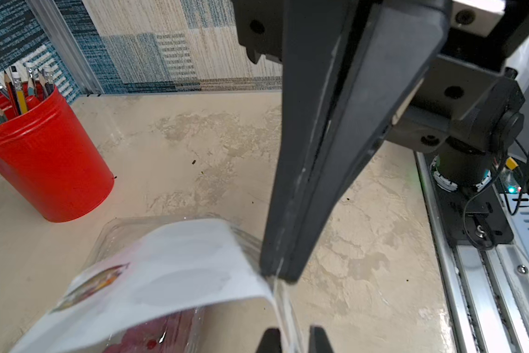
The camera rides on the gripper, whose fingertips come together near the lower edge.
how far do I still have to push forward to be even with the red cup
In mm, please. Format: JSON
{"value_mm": 287}
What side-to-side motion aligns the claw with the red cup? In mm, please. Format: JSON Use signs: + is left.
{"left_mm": 313}
